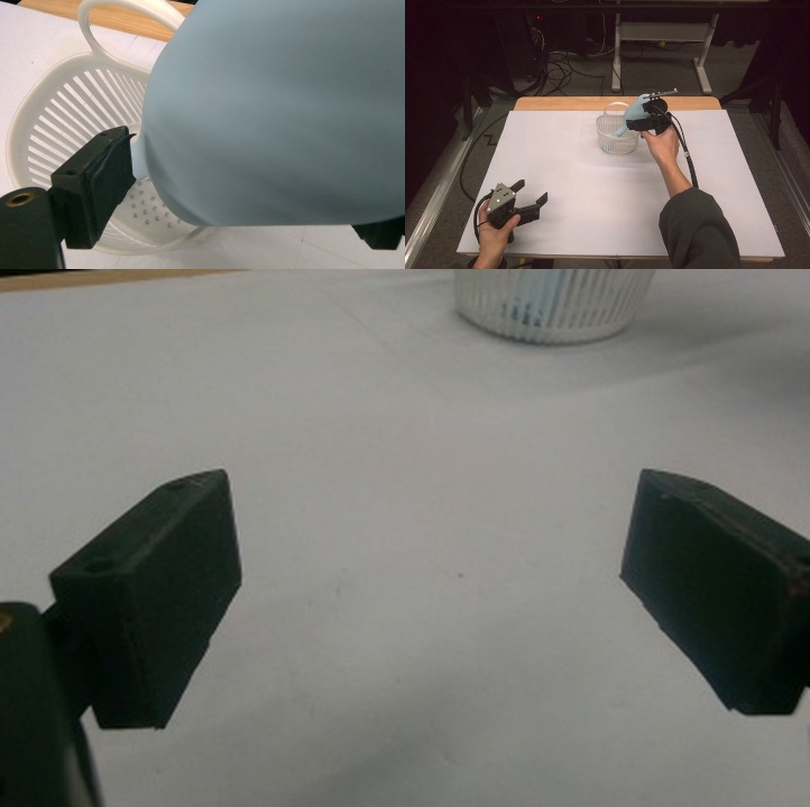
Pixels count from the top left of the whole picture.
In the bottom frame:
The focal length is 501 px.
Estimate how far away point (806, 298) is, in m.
0.416
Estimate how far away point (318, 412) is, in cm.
24.0
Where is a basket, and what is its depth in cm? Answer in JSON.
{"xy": [553, 293], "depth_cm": 28.5}
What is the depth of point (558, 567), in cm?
18.0
